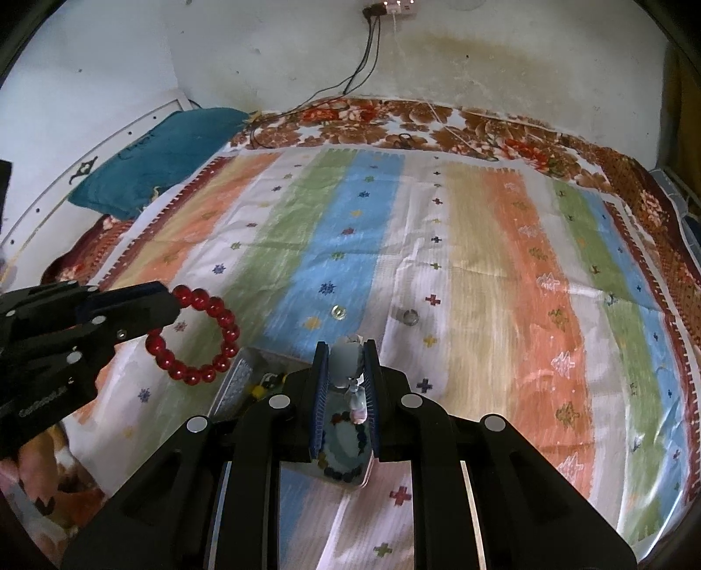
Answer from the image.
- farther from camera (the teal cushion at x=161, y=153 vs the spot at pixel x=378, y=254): The teal cushion at x=161, y=153
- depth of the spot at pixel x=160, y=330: 114 millimeters
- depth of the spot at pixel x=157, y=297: 110 millimeters
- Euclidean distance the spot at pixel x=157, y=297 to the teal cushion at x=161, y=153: 811 millimeters
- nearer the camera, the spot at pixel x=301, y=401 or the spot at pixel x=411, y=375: The spot at pixel x=301, y=401
